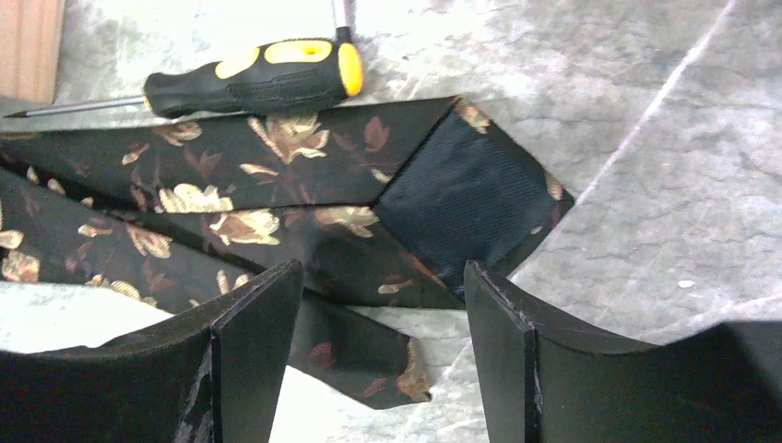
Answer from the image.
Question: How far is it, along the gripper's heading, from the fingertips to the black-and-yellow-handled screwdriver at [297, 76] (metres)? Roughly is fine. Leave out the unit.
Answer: 0.04

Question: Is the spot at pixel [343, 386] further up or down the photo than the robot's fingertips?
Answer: down

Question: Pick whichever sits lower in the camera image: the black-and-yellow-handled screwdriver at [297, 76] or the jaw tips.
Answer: the jaw tips

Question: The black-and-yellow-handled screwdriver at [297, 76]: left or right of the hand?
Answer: left

